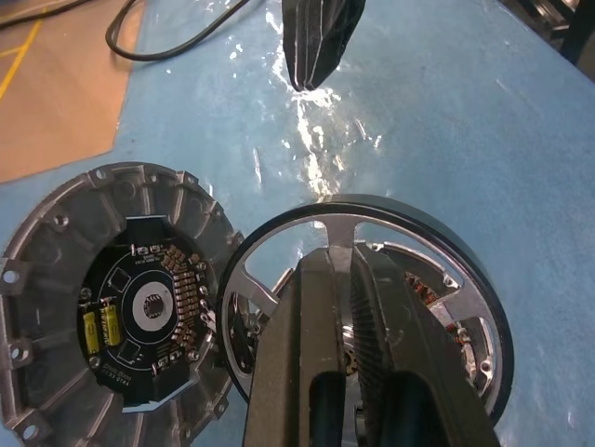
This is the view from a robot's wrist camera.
Is the surface at <165, 334> less than 6 cm from the camera? Answer yes or no. no
Is the surface at <214, 376> less than 7 cm from the camera? Answer yes or no. no
Is the surface at <235, 179> less than 60 cm from the camera? Answer yes or no. yes
Is the surface at <384, 75> less than 10 cm from the camera? Answer yes or no. no
Is the surface at <546, 189> less than 40 cm from the camera? Answer yes or no. yes
Is the surface at <479, 74> less than 12 cm from the camera? Answer yes or no. no
What depth would a depth sensor at the camera report for the surface at <164, 24>? Approximately 40.7 cm.
